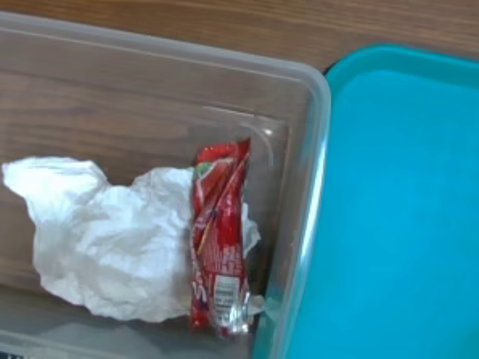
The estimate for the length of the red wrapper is 13 centimetres.
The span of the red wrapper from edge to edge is 3 centimetres.
